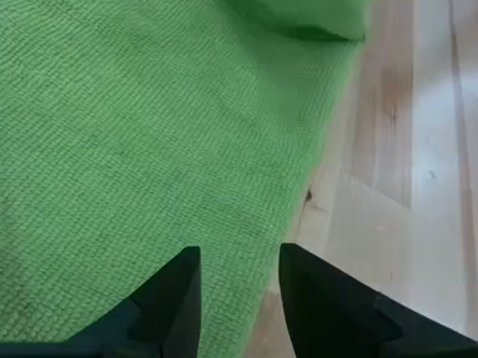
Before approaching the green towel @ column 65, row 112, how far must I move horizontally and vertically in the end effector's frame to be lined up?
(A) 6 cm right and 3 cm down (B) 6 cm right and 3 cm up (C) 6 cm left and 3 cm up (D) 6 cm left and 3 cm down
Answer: C
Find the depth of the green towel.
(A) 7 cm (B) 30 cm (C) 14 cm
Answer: C
